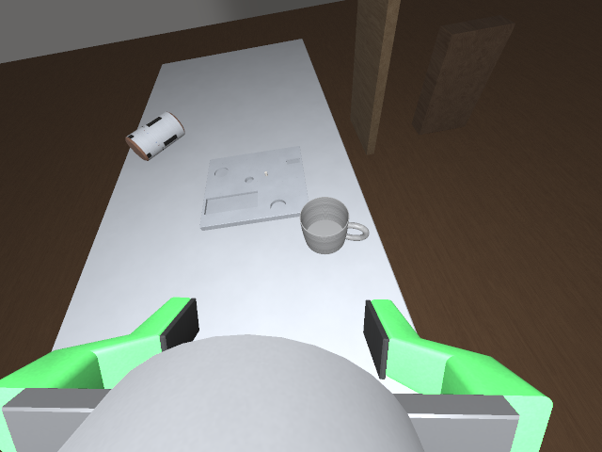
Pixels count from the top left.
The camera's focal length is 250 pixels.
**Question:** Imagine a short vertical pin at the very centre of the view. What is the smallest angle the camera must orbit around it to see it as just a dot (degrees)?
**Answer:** 35

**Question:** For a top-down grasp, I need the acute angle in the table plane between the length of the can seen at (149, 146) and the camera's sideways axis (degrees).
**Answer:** 54

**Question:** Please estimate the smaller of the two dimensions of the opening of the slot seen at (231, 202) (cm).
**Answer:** 4

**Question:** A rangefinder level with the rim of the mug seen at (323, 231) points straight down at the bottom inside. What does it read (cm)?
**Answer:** 6

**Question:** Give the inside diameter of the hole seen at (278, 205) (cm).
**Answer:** 3

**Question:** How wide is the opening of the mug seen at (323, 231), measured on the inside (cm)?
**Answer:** 8

